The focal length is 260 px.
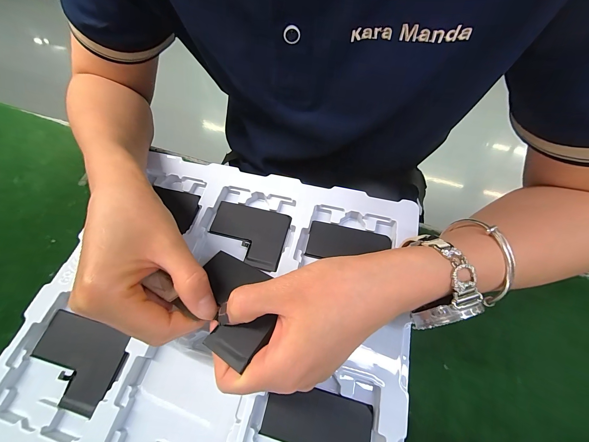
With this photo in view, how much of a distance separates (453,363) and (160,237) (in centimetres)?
23.8

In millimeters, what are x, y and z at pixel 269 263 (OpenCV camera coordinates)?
(-24, 39, 240)

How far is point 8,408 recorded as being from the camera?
0.654 ft

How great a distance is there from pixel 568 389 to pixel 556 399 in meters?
0.01

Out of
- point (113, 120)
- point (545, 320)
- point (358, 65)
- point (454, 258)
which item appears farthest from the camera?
point (113, 120)

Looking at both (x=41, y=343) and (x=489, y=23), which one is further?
(x=41, y=343)

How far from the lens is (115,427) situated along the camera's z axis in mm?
185

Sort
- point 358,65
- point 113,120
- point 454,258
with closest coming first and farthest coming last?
1. point 454,258
2. point 358,65
3. point 113,120

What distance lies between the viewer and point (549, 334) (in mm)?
209

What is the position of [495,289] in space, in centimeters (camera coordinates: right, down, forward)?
(13.8, 4.7, 17.6)

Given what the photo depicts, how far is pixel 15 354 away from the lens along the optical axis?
0.21 meters

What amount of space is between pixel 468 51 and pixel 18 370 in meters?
0.40

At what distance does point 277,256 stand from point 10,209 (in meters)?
0.31

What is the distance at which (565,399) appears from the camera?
0.624ft

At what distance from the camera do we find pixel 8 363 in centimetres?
20.4

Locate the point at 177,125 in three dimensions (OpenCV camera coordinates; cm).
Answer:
(-25.6, -20.9, 56.1)

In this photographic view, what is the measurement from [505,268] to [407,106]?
0.14 metres

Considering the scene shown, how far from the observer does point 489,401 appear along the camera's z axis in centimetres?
19.1

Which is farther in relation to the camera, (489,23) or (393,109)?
(393,109)

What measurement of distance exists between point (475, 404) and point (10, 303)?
407mm

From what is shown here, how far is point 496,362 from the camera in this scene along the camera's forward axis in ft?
0.66

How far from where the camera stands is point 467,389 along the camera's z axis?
196 millimetres

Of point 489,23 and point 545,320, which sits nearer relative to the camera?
point 489,23
